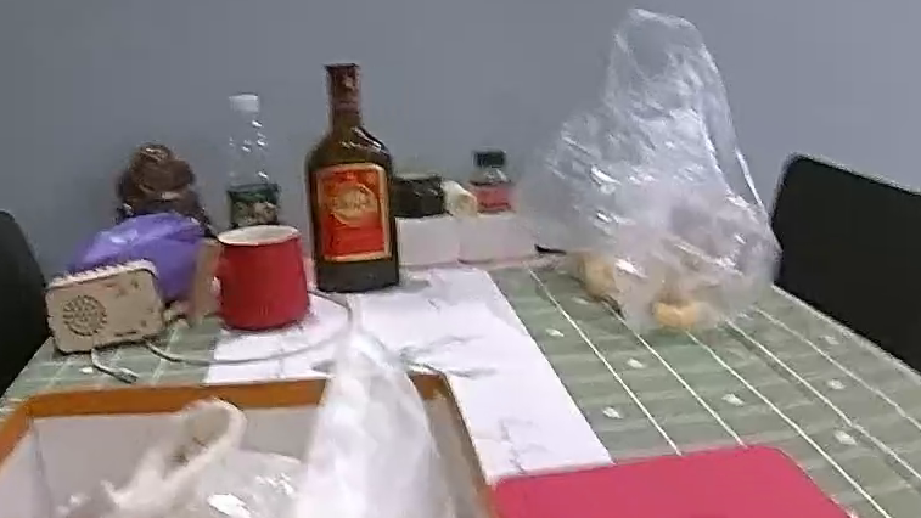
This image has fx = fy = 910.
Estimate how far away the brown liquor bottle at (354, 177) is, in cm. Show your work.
Physical size ~ 8.9 cm
Opposite edges: (308, 180), (392, 175)
Size in pixels = sqrt((392 - 308)**2 + (180 - 175)**2) = 84 px
Depth = focal length * physical size / size in pixels = 910 * 8.9 / 84 = 96.4 cm
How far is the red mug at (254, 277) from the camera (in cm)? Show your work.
Physical size ~ 8.5 cm
Opposite edges: (218, 280), (306, 274)
Size in pixels = sqrt((306 - 218)**2 + (280 - 274)**2) = 88 px
Depth = focal length * physical size / size in pixels = 910 * 8.5 / 88 = 87.9 cm
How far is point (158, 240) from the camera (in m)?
0.90
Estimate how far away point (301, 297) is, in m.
0.90
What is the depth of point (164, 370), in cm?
80.1
